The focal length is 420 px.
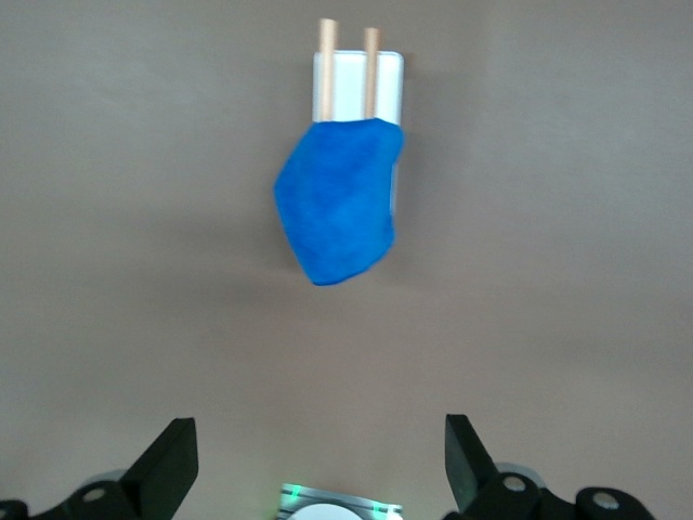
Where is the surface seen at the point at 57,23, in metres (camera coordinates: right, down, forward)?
(-0.381, -0.315, 0.544)

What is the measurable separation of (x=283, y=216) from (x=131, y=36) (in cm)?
33.3

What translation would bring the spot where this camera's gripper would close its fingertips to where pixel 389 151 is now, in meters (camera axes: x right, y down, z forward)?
(0.054, -0.187, 0.297)

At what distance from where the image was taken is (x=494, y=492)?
0.331 ft

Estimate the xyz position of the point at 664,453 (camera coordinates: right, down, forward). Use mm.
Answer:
(448, 268, 593)

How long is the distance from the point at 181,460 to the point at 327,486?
1.991ft

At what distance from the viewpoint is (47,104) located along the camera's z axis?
57.0 centimetres

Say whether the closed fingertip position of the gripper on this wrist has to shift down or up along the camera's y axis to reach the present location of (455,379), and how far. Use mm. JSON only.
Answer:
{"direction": "down", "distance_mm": 103}

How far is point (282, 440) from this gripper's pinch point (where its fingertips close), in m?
0.546

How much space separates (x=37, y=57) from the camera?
55.7 centimetres

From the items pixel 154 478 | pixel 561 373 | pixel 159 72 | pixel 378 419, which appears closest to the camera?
pixel 154 478

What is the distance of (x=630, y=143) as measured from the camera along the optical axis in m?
0.505

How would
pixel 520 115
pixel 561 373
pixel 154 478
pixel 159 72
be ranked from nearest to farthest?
1. pixel 154 478
2. pixel 520 115
3. pixel 159 72
4. pixel 561 373

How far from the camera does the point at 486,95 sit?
0.510 metres

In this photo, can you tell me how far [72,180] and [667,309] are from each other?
2.734 ft

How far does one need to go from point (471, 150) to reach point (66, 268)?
0.606m

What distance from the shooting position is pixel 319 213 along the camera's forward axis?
0.422 meters

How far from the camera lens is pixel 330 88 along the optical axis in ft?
1.325

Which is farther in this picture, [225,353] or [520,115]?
[225,353]

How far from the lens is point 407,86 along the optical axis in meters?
0.518

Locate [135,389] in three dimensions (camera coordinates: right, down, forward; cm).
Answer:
(-34.0, 19.8, 66.3)

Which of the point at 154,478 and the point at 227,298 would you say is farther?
the point at 227,298

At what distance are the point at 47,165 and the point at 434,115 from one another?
1.778 feet

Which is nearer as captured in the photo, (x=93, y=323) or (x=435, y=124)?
(x=435, y=124)

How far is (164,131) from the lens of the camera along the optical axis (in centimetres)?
56.2

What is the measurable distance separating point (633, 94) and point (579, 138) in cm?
7.4

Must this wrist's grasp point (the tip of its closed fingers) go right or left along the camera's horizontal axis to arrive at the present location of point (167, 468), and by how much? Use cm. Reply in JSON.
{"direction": "left", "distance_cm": 4.5}
